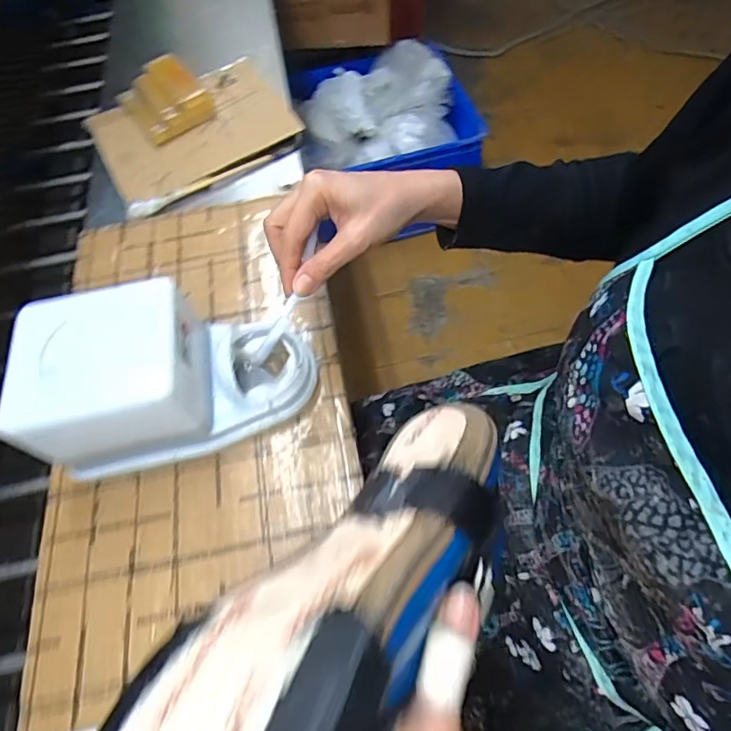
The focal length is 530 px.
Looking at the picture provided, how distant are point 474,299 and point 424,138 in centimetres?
42.6

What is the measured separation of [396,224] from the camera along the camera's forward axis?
1.166 feet

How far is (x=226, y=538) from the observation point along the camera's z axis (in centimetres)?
39.4

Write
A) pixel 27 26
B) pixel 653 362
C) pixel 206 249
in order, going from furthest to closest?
1. pixel 27 26
2. pixel 206 249
3. pixel 653 362

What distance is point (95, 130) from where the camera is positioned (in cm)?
61.3

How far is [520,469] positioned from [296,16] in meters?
1.25

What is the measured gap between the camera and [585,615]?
313 millimetres

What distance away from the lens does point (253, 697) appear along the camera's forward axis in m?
0.18

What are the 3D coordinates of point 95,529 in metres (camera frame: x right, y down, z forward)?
(-0.195, 0.114, 0.404)

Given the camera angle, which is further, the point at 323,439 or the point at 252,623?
the point at 323,439

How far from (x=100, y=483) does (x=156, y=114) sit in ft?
1.34

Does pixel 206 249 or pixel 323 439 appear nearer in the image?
pixel 323 439

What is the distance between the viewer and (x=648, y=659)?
0.23 meters

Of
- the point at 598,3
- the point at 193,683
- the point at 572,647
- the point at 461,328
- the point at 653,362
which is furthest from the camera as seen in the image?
the point at 598,3

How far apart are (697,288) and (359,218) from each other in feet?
0.68

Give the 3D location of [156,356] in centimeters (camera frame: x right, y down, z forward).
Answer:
(-13.7, -0.9, 34.9)

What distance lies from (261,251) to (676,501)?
40.5cm

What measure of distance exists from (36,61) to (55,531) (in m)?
0.76

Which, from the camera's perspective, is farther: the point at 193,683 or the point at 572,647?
the point at 572,647

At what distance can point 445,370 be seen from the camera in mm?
1353

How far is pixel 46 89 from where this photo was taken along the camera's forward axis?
73.9 cm

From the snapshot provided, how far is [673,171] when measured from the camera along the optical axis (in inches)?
9.53

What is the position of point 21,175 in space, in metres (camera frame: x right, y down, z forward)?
(-0.444, -0.250, 0.661)
